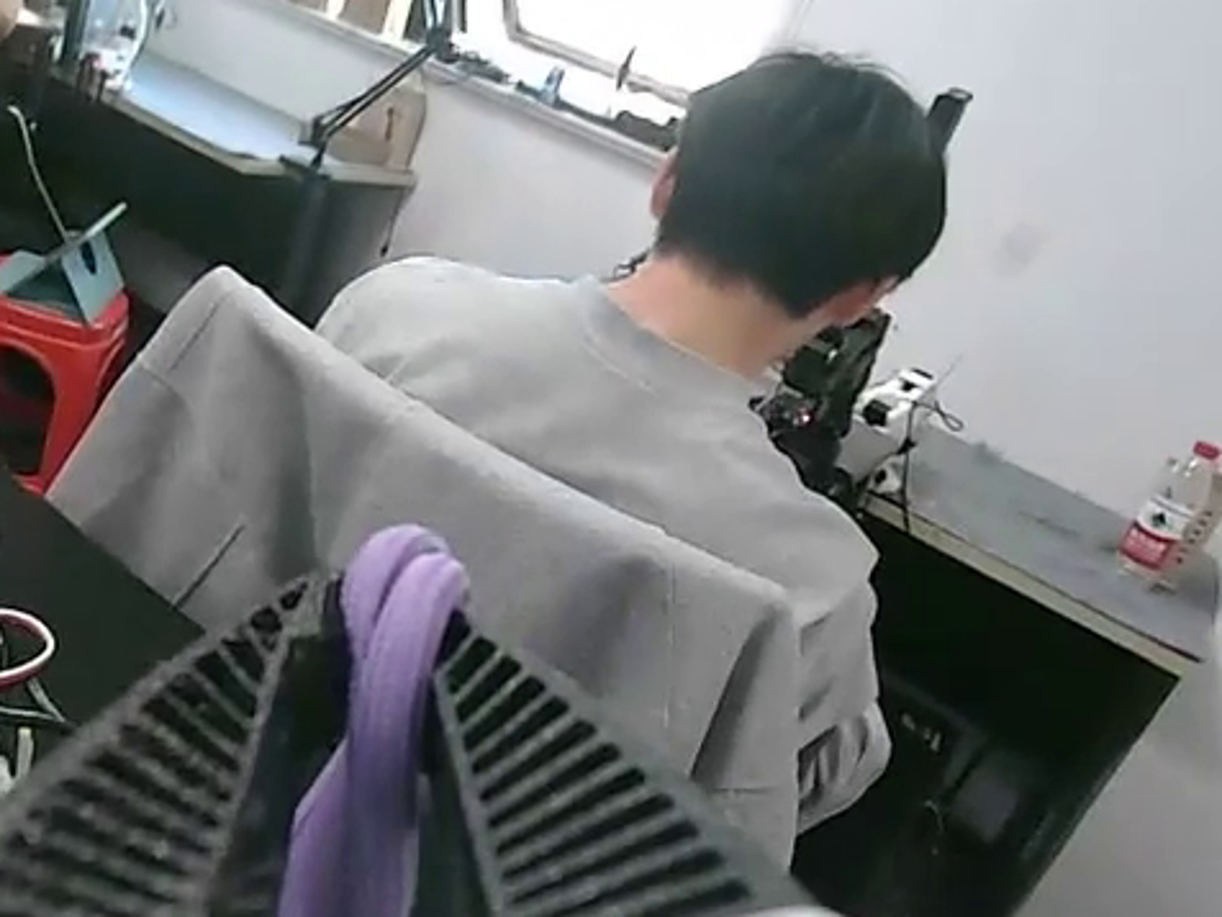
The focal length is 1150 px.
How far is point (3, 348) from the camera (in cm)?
191.0
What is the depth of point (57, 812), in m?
0.093
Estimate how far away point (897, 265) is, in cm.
80.2
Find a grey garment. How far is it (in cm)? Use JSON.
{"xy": [240, 463], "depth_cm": 80.3}
